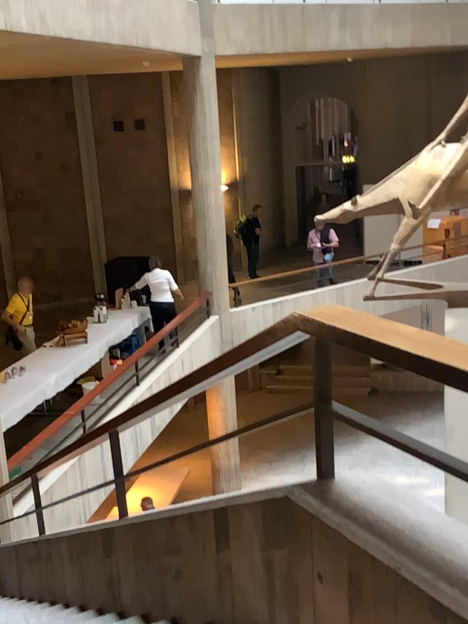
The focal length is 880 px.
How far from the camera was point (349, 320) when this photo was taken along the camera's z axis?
195 cm

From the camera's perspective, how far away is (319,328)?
2.00 m

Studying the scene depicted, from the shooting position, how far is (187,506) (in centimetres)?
279

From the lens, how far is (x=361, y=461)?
227cm

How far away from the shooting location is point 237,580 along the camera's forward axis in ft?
8.28

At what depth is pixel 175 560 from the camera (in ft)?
9.88

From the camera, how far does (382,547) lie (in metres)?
1.85

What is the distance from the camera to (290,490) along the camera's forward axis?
2.26 metres

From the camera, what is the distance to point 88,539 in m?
3.87
